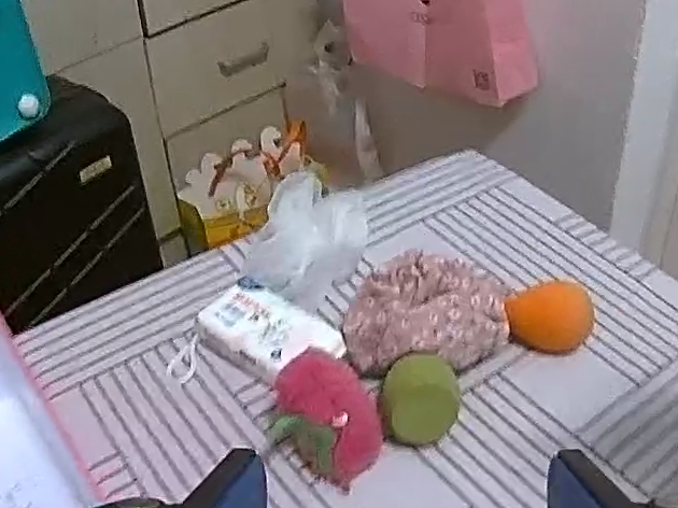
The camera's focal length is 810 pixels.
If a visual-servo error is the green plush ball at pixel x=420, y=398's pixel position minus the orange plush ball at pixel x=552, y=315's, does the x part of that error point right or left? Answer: left
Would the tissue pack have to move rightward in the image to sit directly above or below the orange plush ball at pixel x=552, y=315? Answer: yes
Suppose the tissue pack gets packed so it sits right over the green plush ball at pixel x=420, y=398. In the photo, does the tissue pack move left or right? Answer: right
